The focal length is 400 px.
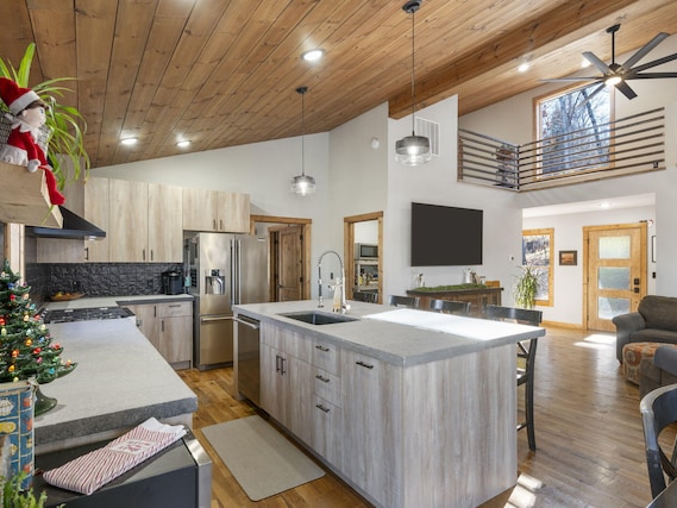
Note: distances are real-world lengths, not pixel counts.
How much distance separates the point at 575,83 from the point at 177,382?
8.60 m

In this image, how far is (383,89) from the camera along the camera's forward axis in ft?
16.4

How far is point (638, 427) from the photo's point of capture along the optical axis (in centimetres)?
324

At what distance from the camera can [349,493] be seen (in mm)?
2409

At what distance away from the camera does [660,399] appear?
1.17m

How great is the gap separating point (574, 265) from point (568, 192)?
7.26ft

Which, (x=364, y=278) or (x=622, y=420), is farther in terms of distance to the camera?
(x=364, y=278)

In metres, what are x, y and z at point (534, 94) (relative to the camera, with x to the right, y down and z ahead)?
(4.11, -3.34, 8.17)

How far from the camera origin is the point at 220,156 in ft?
19.0

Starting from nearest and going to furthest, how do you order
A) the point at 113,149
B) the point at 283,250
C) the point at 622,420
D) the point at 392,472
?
the point at 392,472, the point at 622,420, the point at 113,149, the point at 283,250

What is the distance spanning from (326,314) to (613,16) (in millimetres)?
3659

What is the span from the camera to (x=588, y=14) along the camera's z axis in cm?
361

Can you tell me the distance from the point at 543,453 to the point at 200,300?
13.0 feet

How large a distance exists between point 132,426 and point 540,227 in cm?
932

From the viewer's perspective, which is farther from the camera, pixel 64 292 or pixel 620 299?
pixel 620 299

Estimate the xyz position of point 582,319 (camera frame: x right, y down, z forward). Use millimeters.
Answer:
(5032, 1348, 8008)

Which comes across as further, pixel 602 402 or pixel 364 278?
pixel 364 278

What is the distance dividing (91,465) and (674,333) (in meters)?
6.25

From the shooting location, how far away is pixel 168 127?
3.94 m

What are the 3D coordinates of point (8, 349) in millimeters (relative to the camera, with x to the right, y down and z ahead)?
(-955, 276, 1192)

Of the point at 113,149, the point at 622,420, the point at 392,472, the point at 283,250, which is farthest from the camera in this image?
the point at 283,250

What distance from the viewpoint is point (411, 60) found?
4.18m

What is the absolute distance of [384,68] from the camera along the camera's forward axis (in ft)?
13.8
